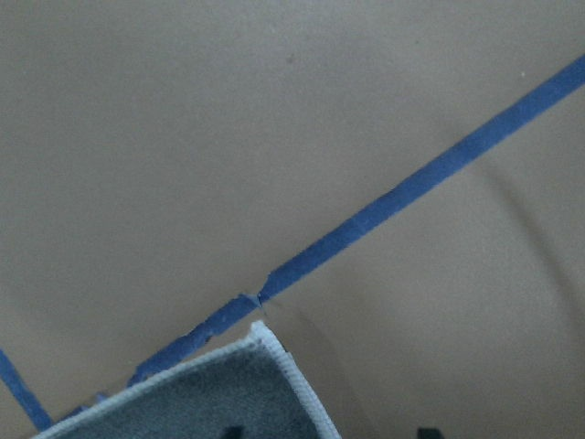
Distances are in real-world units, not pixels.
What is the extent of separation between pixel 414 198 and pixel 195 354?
0.12 metres

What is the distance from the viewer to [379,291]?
185 mm

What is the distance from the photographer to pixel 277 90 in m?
0.18

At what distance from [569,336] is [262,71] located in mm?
173

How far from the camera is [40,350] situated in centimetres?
20.5

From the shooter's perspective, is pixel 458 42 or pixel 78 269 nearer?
pixel 458 42

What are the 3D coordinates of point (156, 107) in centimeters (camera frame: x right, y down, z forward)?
(-6.2, -5.0, 19.1)

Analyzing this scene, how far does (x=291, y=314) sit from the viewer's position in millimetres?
190

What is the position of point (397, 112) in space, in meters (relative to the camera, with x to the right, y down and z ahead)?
(0.044, -0.045, 0.180)

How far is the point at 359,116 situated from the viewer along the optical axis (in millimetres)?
182

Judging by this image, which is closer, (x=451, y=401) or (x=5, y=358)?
(x=451, y=401)

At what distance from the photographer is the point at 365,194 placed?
183 mm

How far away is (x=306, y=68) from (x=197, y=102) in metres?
0.05

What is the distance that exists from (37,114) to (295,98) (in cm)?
12.2

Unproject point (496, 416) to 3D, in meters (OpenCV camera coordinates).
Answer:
(0.088, 0.086, 0.183)

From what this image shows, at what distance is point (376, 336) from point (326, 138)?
89 mm

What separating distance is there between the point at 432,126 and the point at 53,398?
0.22 m

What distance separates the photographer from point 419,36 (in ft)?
0.58

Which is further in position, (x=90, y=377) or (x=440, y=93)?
(x=90, y=377)

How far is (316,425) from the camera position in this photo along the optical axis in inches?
7.40

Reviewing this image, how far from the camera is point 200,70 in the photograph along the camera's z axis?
0.617ft
